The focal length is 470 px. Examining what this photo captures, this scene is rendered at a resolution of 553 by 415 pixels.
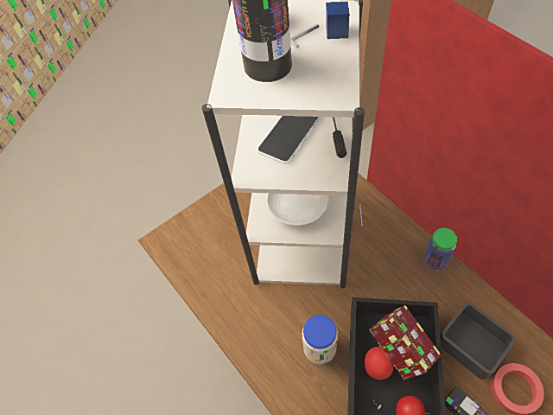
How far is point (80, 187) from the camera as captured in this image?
2.621 meters

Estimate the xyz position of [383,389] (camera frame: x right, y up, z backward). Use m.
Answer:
(0.243, -0.415, -1.062)

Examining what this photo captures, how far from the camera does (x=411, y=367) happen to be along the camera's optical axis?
99.3 centimetres

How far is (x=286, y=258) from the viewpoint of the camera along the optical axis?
1250 mm

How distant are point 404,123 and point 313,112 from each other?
3.510 ft

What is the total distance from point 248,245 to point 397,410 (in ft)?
1.574

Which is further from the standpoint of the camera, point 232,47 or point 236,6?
point 232,47

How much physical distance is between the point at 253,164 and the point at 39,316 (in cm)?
177.9

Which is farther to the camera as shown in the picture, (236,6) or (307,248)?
(307,248)

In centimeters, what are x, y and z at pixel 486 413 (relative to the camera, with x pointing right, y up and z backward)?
(45.0, -44.1, -98.2)

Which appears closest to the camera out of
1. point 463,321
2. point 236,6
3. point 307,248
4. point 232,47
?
point 236,6

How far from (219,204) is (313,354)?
0.530m

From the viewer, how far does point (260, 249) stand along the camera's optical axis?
127.2 centimetres

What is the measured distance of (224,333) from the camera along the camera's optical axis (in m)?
1.170

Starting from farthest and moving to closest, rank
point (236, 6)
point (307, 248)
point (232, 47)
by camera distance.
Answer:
1. point (307, 248)
2. point (232, 47)
3. point (236, 6)

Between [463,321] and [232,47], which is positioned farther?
[463,321]

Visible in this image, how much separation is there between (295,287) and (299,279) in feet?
0.078

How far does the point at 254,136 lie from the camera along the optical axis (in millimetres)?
943

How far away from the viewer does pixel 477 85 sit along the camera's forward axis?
4.260ft

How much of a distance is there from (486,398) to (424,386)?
0.451 feet

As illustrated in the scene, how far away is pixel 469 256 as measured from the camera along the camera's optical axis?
71.65 inches

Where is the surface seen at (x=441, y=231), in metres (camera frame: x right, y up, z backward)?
(0.405, -0.058, -1.133)

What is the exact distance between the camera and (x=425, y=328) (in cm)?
112.8
